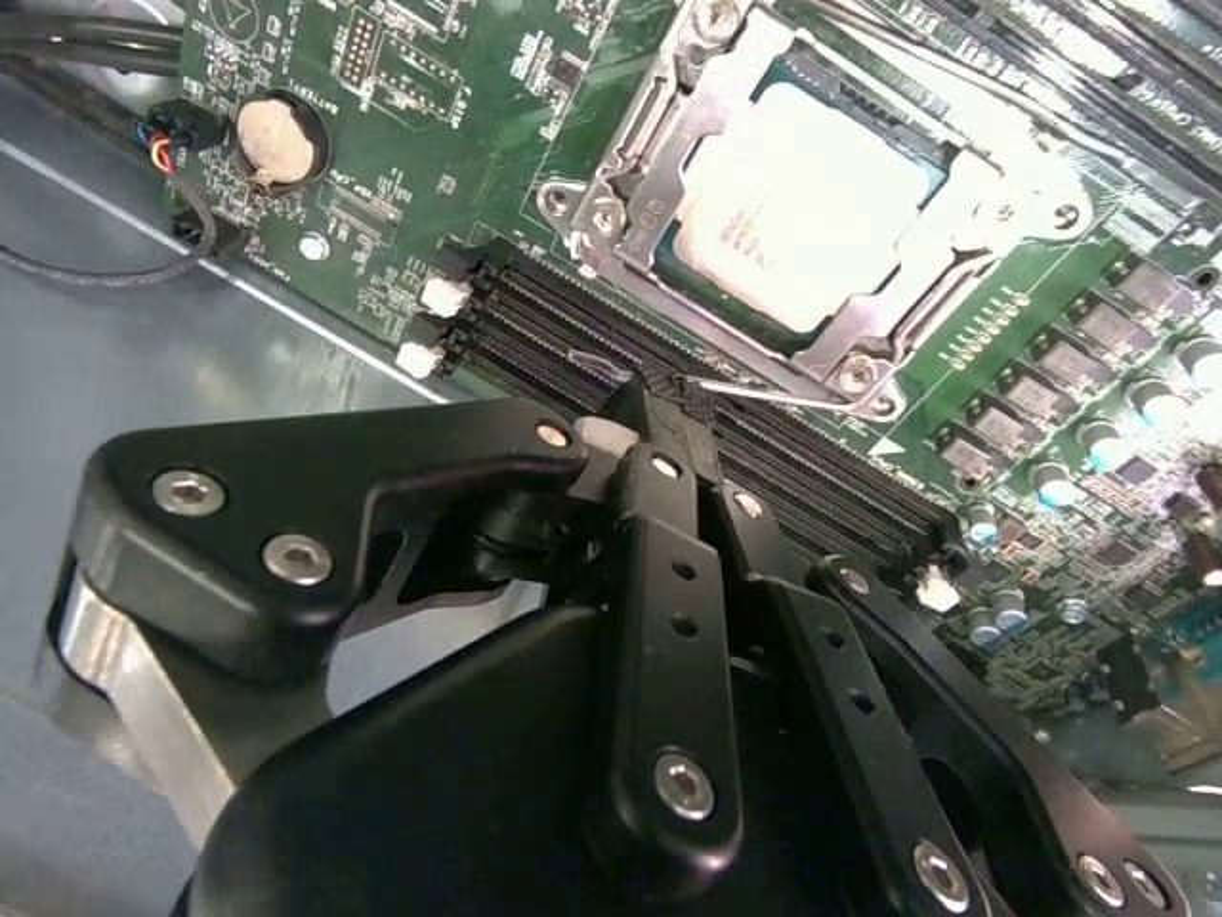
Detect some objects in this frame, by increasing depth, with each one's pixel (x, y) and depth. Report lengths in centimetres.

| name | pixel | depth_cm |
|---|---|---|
| silver cylindrical capacitor | [1201, 358] | 15.7 |
| silver cylindrical capacitor | [1154, 400] | 16.4 |
| green motherboard | [1056, 398] | 16.9 |
| silver cylindrical capacitor | [1106, 449] | 17.2 |
| silver cylindrical capacitor | [1053, 482] | 18.0 |
| black cable | [191, 195] | 18.2 |
| black cable | [170, 35] | 18.9 |
| silver cylindrical capacitor | [980, 526] | 19.1 |
| black cable | [123, 58] | 19.2 |
| black RAM slot | [524, 321] | 19.6 |
| silver cylindrical capacitor | [1009, 606] | 20.6 |
| silver cylindrical capacitor | [1074, 612] | 20.7 |
| silver cylindrical capacitor | [984, 631] | 21.0 |

